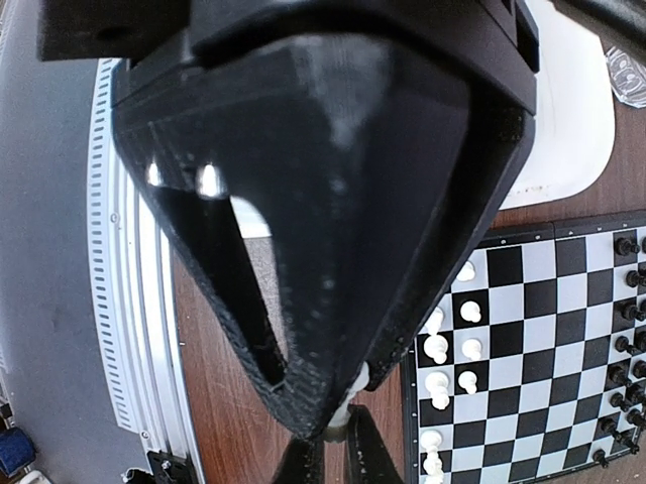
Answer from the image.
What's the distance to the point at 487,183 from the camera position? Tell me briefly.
It's 5.7 cm away.
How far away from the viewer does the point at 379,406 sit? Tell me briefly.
Its depth is about 29.5 cm.
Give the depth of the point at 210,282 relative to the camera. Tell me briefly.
Roughly 6.5 cm.
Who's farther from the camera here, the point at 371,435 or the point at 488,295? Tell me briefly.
the point at 488,295
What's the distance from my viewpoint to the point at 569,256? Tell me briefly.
Roughly 24.0 cm from the viewpoint.
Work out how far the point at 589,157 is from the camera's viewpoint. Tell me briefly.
I'd estimate 18.1 cm.
